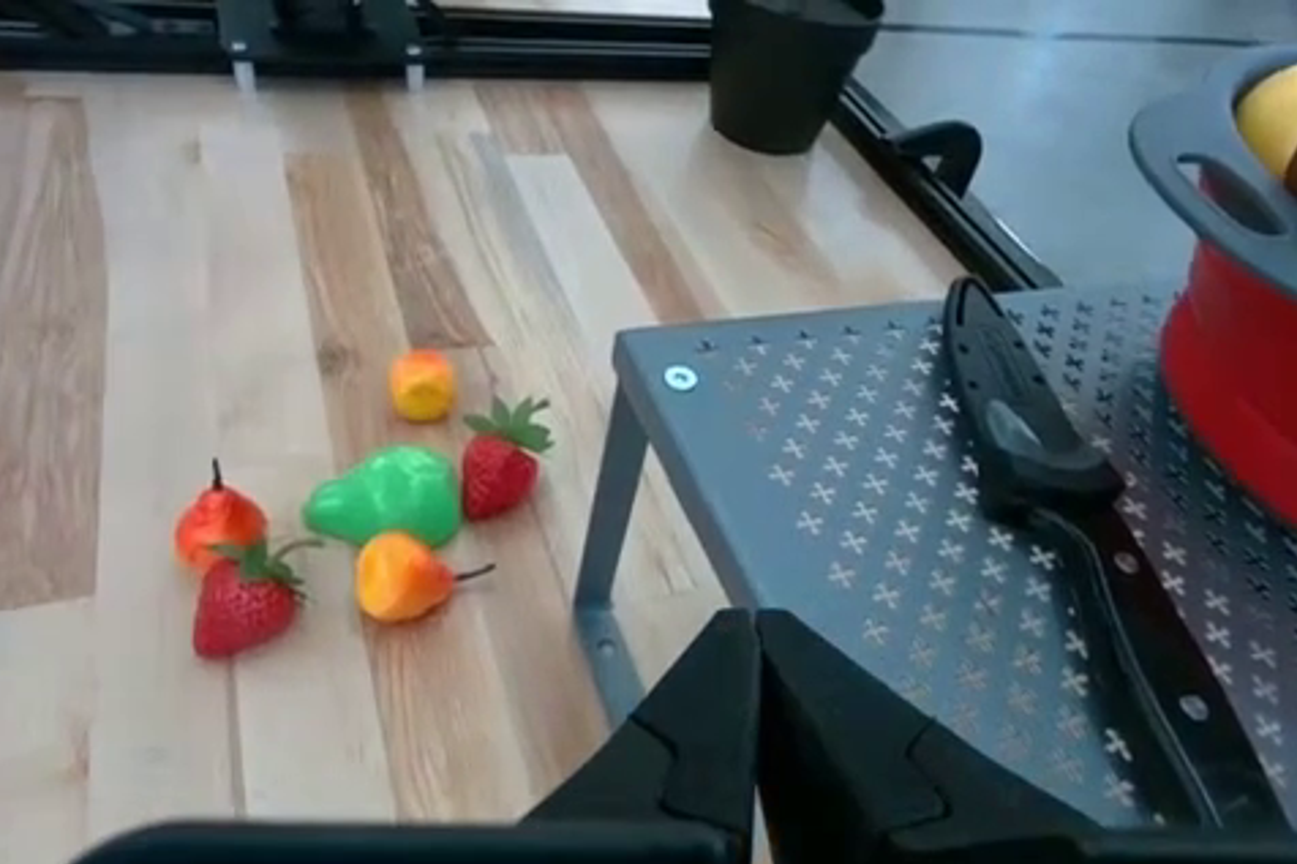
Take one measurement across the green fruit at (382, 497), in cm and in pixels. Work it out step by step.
Actual span ≈ 5.8 cm
Opposite edges: (311, 497), (459, 497)
Span in the image = 459 - 311 = 148 px
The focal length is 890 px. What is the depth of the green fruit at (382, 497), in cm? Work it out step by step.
Depth = focal length × actual span / span in the image = 890 × 5.8 / 148 = 34.9 cm
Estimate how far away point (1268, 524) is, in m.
0.24
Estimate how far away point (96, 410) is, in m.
0.37
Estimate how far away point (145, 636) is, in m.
0.31
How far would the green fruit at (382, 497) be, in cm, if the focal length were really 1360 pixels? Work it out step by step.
Depth = focal length × actual span / span in the image = 1360 × 5.8 / 148 = 53.3 cm
